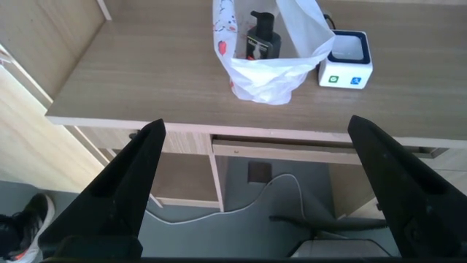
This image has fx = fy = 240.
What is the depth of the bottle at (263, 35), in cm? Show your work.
Actual size ≈ 6.0 cm
Edges: (247, 35), (279, 36)
Size in the image = sqrt((279 - 247)^2 + (36 - 35)^2) = 32 px
Distance = focal length * actual size / size in the image = 240 * 6.0 / 32 = 45.0 cm
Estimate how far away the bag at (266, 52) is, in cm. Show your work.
Actual size ≈ 19.7 cm
Edges: (216, 52), (329, 52)
Size in the image = 329 - 216 = 113 px
Distance = focal length * actual size / size in the image = 240 * 19.7 / 113 = 41.8 cm
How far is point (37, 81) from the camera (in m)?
0.470
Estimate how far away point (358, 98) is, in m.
0.492
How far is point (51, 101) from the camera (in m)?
0.514
